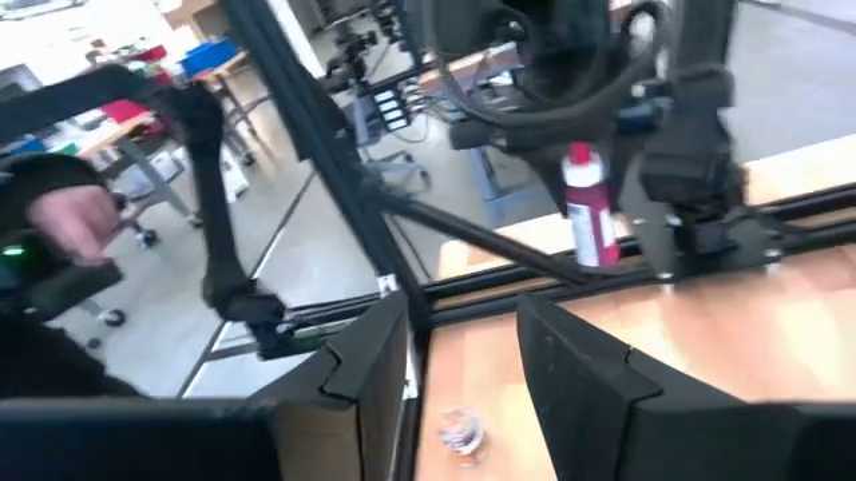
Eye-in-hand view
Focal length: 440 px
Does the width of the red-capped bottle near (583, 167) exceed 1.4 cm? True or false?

True.

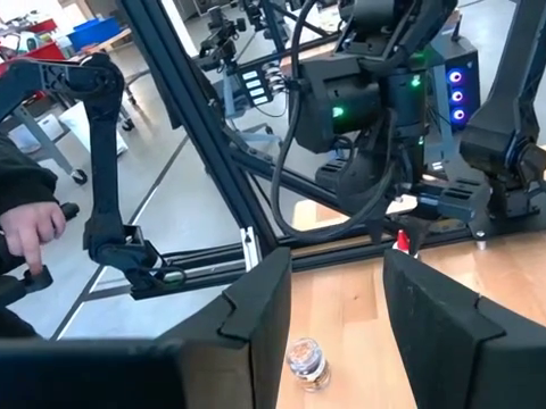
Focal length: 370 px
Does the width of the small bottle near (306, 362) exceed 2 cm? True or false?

True.

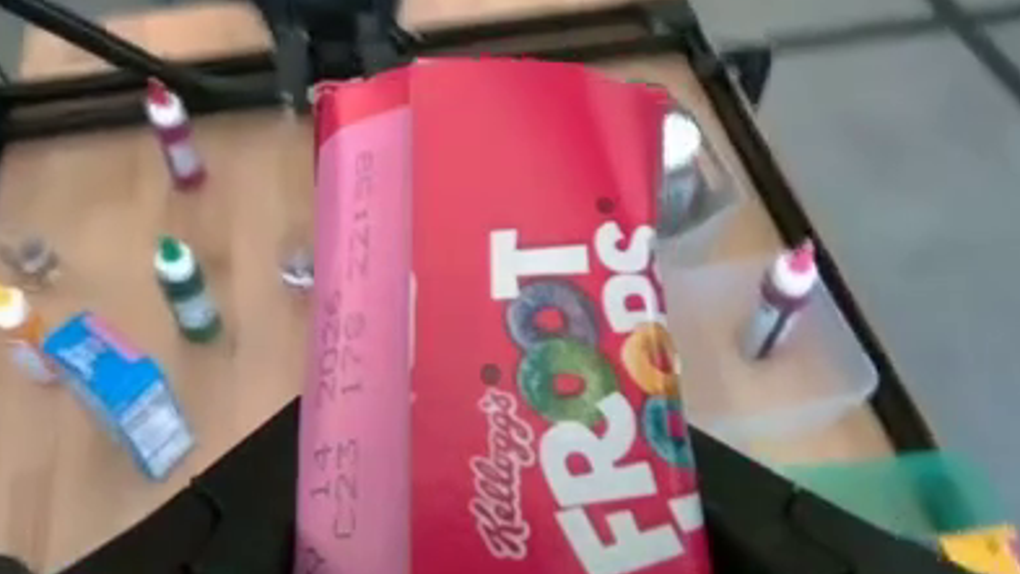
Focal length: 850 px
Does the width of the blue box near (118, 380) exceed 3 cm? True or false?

True.

